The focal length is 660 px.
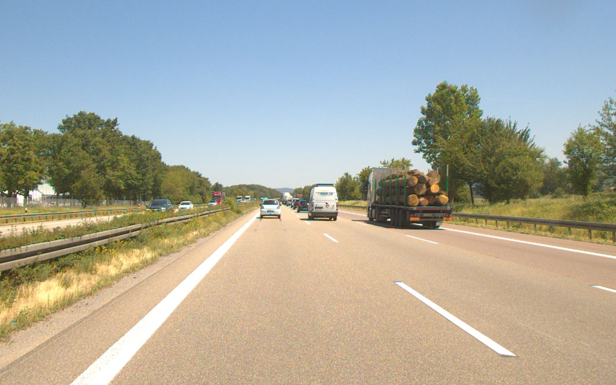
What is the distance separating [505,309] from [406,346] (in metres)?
3.15

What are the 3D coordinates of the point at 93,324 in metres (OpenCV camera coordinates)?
(-2.66, 1.55, 8.06)

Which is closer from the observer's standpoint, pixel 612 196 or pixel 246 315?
pixel 246 315

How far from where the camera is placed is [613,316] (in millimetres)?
9160

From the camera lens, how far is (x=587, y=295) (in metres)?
11.2

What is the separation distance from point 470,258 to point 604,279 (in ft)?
15.9

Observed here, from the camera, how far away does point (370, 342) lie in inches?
281

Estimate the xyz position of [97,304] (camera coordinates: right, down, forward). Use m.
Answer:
(-3.15, 1.59, 9.72)

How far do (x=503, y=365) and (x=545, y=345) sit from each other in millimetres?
1153

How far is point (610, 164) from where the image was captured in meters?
36.4

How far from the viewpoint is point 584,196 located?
44.7 metres

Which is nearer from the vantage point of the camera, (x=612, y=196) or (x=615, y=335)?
(x=615, y=335)

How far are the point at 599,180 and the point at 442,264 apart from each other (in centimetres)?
3308

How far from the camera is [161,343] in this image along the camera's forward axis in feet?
22.8

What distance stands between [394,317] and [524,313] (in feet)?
6.46

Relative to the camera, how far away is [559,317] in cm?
897

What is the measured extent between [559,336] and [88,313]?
237 inches

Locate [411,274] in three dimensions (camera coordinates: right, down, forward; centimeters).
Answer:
(218, 165, 1391)

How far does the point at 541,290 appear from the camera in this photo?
1174 cm

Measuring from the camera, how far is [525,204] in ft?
159

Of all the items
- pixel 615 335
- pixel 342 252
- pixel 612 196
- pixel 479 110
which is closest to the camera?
pixel 615 335

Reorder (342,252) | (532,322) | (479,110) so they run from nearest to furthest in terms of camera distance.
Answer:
(532,322), (342,252), (479,110)

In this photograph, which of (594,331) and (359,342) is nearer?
(359,342)
